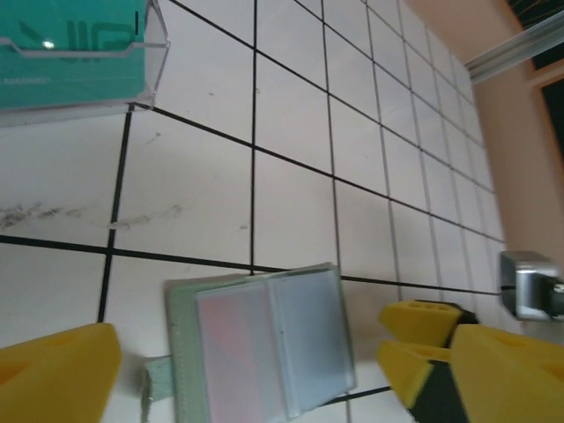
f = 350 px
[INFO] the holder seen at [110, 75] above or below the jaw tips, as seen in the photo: above
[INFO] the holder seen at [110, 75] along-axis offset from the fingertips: 14cm
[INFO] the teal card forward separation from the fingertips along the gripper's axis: 11cm
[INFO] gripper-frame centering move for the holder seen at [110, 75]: left 10cm / up 6cm
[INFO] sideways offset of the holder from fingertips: left 10cm
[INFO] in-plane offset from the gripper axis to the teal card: left 11cm / up 8cm
